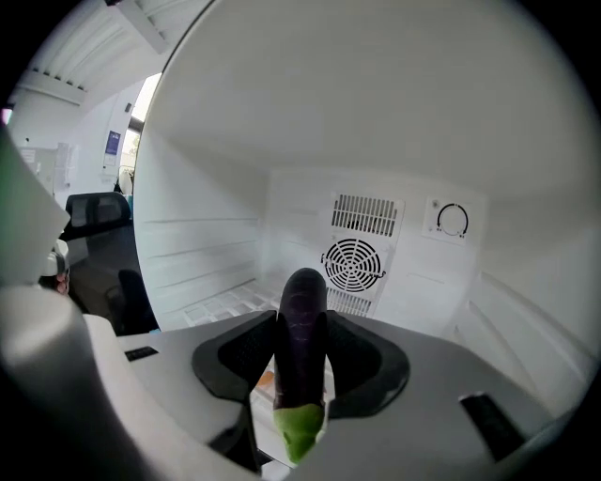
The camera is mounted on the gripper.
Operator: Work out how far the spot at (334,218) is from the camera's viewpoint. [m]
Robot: 0.205
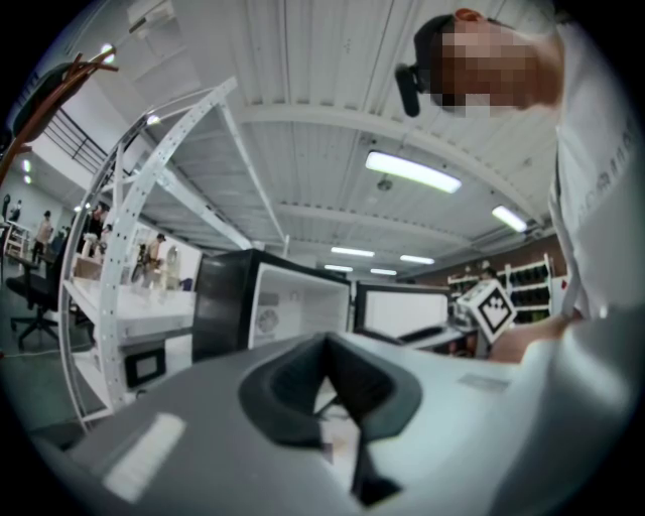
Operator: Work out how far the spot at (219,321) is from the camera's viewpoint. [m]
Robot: 0.258
